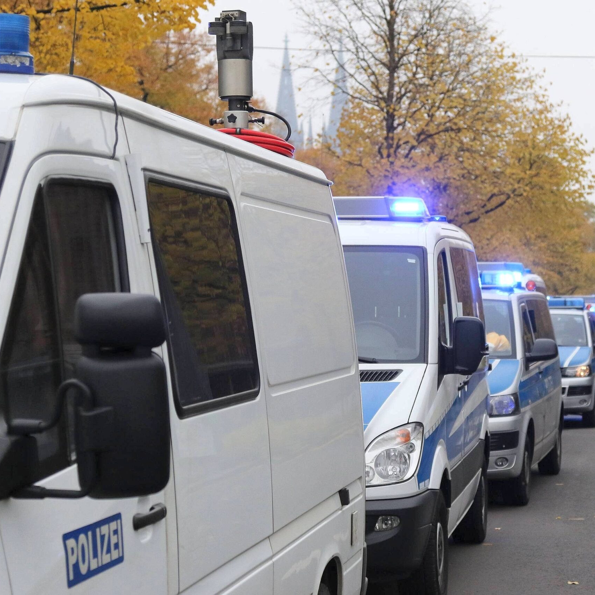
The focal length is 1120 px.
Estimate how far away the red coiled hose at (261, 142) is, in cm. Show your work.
Endpoints: (218, 128), (293, 156)
Real span ≈ 35.8 cm
Span in the image = √((293 − 218)² + (156 − 128)²) = 80 px
Depth = focal length × real span ÷ span in the image = 1120 × 35.8 ÷ 80 = 501.2 cm
